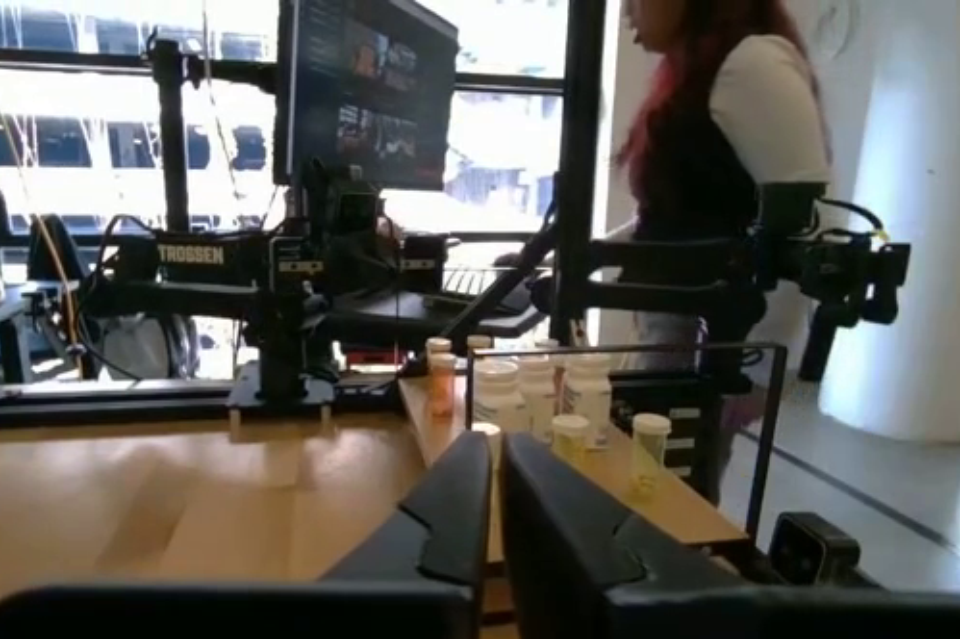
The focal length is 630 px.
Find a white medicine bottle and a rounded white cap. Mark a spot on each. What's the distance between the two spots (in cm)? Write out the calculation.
White medicine bottle: at (589, 385), depth ≈ 53.9 cm
Rounded white cap: at (653, 424), depth ≈ 47.0 cm
Offset in the image plane ≈ 4.0 cm
Depth offset = 53.9 - 47.0 = 6.9 cm
Distance = sqrt(offset in the image plane^2 + depth offset^2) = sqrt(4.0^2 + 6.9^2) = 8.0 cm
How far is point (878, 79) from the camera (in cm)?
255.6
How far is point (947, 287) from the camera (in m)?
2.45
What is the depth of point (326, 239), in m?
0.68
